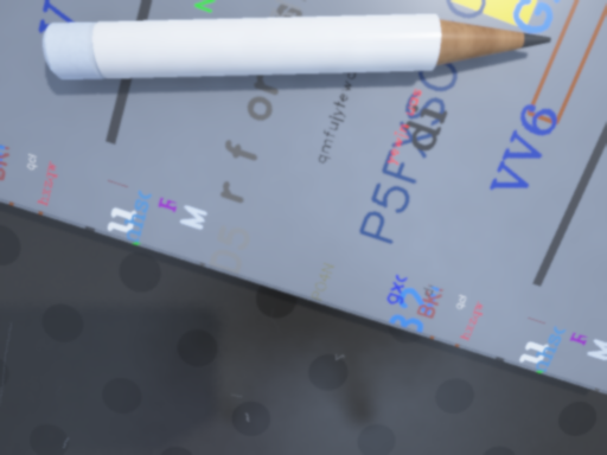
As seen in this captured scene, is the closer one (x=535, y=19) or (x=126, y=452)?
(x=535, y=19)

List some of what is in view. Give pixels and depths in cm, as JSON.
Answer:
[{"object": "pen", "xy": [269, 45], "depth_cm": 8.7}, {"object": "book", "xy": [346, 171], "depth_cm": 10.2}]

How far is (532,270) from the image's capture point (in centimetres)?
10.7

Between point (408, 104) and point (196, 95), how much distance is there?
44 millimetres

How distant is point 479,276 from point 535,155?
2.9cm

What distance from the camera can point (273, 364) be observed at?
0.396ft

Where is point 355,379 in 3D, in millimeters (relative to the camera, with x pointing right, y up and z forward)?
(13, -39, 122)

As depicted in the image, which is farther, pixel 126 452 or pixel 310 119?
pixel 126 452

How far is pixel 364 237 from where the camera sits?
10.5cm

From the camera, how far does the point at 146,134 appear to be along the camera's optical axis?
0.326 ft

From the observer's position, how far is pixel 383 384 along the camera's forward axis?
0.402 ft

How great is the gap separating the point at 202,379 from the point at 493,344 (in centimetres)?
7.2

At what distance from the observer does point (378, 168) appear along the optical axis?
0.333 feet

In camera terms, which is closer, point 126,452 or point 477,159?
point 477,159

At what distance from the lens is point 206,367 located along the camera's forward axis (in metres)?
0.121

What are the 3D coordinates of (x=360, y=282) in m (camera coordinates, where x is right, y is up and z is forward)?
(0.013, -0.012, 0.107)

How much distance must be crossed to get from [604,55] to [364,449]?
0.356 feet

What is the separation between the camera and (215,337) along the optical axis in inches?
4.69
